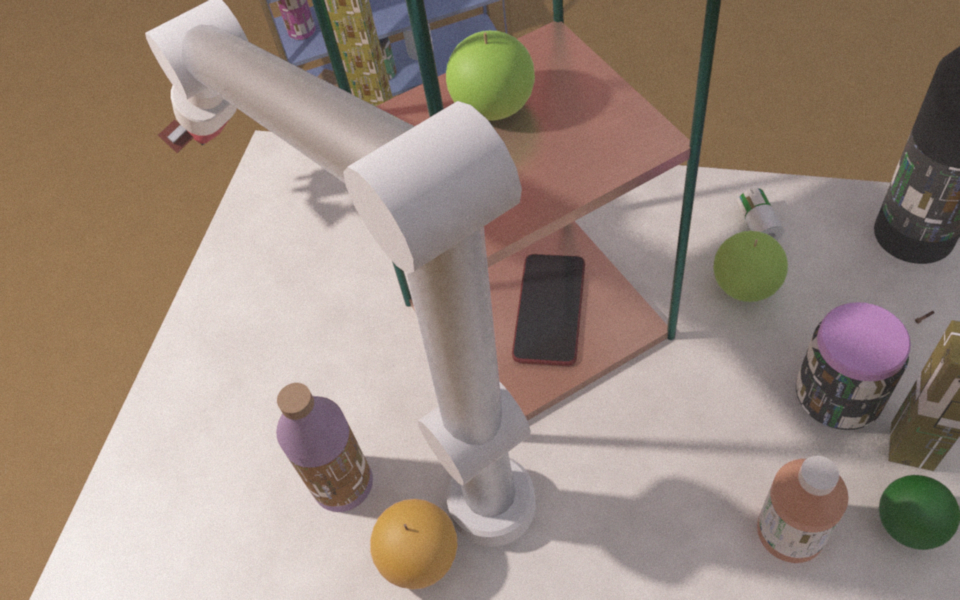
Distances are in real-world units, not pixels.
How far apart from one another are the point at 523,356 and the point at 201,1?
199.4 centimetres

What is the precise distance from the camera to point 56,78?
2.411 m

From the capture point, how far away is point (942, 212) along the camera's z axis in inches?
36.85

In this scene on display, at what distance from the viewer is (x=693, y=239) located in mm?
1061

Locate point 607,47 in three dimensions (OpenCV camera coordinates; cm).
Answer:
(32.0, -63.2, 225.0)

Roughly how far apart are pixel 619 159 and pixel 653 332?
0.287m

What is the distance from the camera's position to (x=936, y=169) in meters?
0.896

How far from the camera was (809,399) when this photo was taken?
0.896 meters

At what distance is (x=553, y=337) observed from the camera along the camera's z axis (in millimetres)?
978

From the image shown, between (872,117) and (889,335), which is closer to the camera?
(889,335)

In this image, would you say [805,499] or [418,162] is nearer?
[418,162]

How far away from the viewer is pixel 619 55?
2230mm

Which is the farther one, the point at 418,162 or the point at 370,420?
the point at 370,420

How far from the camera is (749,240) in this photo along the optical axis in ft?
3.160

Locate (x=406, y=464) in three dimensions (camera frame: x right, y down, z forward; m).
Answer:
(-0.076, 0.171, 0.935)

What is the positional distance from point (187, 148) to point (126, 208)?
216 millimetres

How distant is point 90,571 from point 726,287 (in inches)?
28.48
